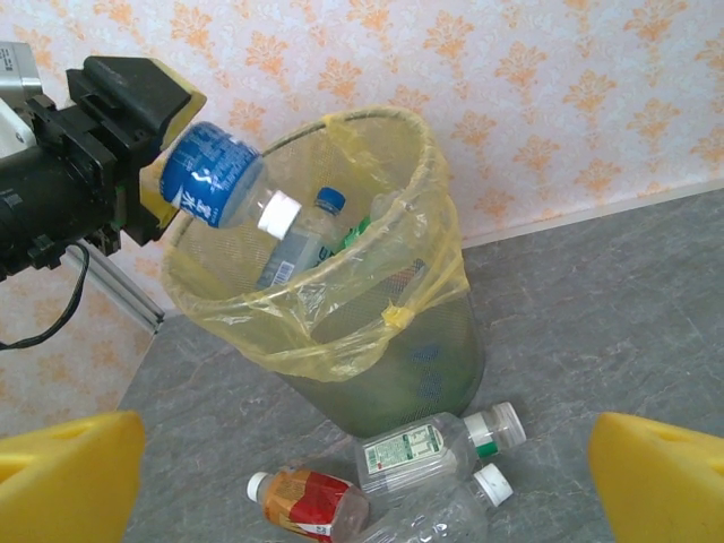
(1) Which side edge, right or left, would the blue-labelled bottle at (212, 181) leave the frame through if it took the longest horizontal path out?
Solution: right
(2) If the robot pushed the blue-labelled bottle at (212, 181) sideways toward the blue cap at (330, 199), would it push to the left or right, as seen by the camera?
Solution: right
